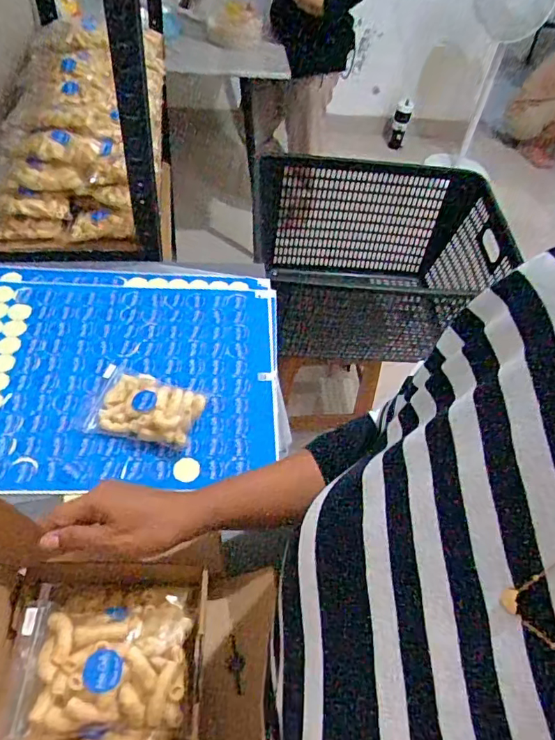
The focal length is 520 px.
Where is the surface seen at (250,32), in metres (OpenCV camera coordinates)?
(-0.073, -0.921, 1.414)

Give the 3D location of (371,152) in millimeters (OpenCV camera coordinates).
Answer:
(443, -1028, 2447)

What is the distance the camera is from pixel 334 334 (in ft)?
3.477

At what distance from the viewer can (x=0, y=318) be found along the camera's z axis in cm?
68.7

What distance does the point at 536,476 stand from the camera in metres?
0.231

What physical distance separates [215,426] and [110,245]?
0.400 m

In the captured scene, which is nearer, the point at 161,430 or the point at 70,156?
the point at 161,430

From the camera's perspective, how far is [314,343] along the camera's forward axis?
1.088 metres

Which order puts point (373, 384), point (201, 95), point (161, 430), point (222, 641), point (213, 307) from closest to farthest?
point (222, 641) < point (161, 430) < point (213, 307) < point (373, 384) < point (201, 95)

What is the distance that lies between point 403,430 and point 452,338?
0.064 m

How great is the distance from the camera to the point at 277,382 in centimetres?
65.9

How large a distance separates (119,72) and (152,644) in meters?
0.618

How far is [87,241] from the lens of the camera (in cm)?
83.7

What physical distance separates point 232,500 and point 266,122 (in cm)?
175.1

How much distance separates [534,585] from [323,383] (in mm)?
1430

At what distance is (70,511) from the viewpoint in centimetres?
42.1

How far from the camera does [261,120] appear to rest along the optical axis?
1849mm

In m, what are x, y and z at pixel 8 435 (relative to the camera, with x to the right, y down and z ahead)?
(-0.306, 0.075, 0.590)

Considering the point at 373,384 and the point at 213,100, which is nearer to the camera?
the point at 373,384

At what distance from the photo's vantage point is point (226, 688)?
1.503ft

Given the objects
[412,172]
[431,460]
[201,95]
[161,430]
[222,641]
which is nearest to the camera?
[431,460]

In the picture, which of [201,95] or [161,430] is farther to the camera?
[201,95]

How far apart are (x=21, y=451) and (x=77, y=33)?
0.882 meters
